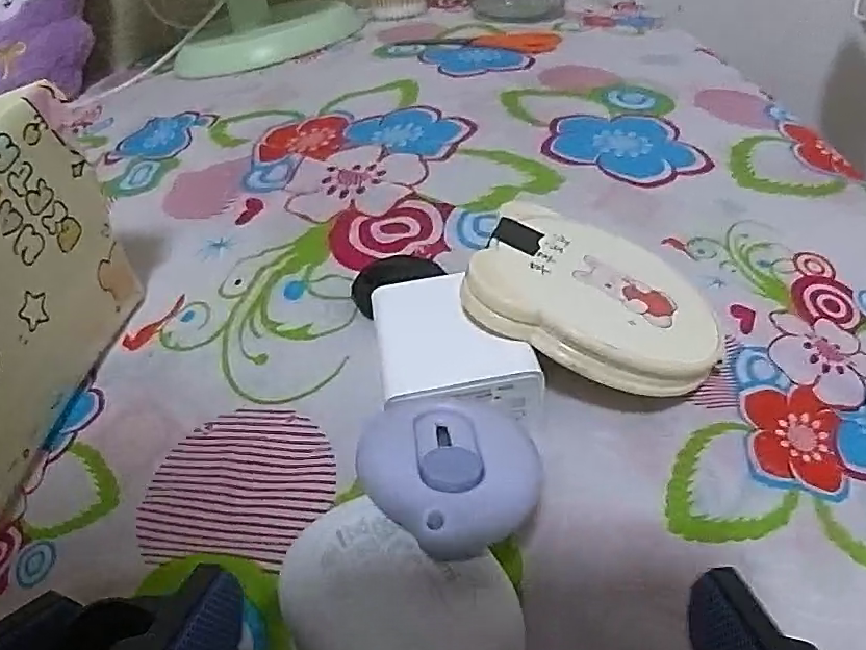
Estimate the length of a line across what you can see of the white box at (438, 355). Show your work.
Real size: about 3.6 cm
Edge pixels: (380, 364), (525, 343)
Size in pixels = sqrt((525 - 380)^2 + (364 - 343)^2) = 147 px
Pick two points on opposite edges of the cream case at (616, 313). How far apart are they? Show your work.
Real size: about 7.0 cm
Edge pixels: (485, 248), (716, 363)
Size in pixels = sqrt((716 - 485)^2 + (363 - 248)^2) = 258 px
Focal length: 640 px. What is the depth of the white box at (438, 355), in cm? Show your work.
Depth = focal length * real size / size in pixels = 640 * 3.6 / 147 = 15.7 cm
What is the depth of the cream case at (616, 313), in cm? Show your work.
Depth = focal length * real size / size in pixels = 640 * 7.0 / 258 = 17.4 cm
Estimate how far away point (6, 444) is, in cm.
15.9
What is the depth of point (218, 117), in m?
0.37
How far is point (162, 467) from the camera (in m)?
0.17
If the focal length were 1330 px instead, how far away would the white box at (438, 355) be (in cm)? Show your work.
Depth = focal length * real size / size in pixels = 1330 * 3.6 / 147 = 32.6 cm
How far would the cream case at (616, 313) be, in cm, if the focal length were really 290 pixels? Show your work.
Depth = focal length * real size / size in pixels = 290 * 7.0 / 258 = 7.9 cm
